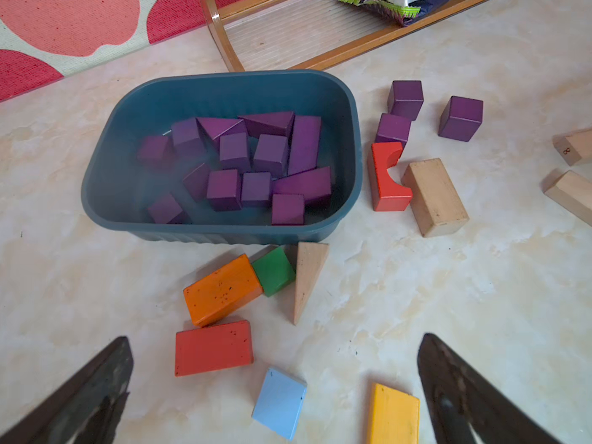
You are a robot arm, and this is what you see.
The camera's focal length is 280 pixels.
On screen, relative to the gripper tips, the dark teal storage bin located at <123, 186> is higher.
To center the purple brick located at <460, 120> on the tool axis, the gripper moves 18.6 cm to the right and 1.7 cm up.
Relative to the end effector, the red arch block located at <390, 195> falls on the right.
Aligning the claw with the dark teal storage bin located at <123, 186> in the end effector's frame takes 15.4 cm to the left and 4.5 cm down.
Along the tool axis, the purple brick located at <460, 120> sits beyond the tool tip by 21.5 cm.
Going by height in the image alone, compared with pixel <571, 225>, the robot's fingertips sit lower.
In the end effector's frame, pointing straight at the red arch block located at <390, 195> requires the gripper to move down.
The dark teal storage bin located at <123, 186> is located 25.7 cm from the end effector's fingertips.
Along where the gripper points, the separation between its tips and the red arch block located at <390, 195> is 15.8 cm.
